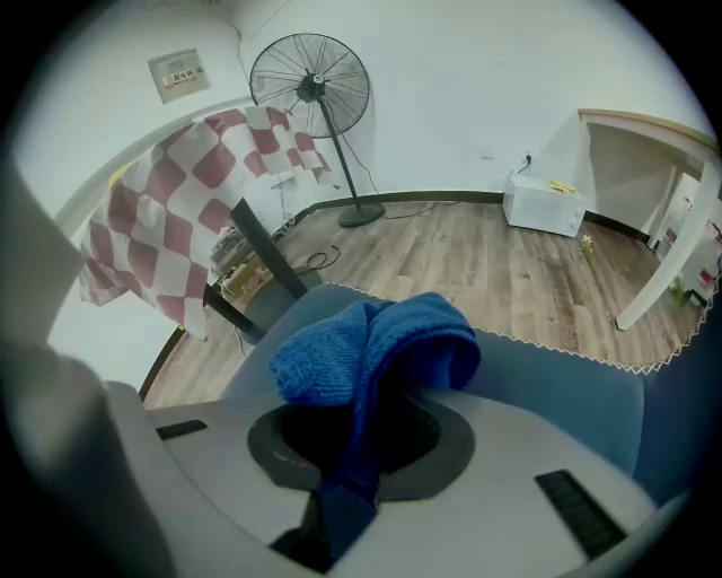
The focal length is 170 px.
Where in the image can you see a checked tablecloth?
[169,215]

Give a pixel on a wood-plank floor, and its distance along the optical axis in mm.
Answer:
(484,261), 708 mm

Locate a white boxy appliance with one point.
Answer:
[545,203]

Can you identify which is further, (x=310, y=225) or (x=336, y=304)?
(x=310, y=225)

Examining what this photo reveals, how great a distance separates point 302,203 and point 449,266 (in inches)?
70.45

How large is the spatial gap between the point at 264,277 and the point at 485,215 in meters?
1.630

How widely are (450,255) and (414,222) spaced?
423 mm

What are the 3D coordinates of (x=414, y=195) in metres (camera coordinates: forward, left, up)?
(1.309, -0.416, 0.787)

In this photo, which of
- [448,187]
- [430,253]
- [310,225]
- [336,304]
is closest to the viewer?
[336,304]

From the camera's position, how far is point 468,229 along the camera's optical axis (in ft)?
2.931

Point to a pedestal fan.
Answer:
(311,85)

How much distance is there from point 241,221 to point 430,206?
4.086ft

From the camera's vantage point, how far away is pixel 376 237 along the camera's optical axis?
1.093 m

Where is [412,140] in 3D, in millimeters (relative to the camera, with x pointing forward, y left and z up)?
(995, -344, 1088)

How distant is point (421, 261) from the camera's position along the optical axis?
82.6cm

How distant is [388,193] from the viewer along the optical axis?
1405 millimetres

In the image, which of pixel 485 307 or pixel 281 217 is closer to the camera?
pixel 485 307

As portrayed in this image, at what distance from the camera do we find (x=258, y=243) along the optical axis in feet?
1.858

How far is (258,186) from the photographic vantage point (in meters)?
1.390

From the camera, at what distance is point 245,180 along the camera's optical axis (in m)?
0.246

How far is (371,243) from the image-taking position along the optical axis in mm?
1062
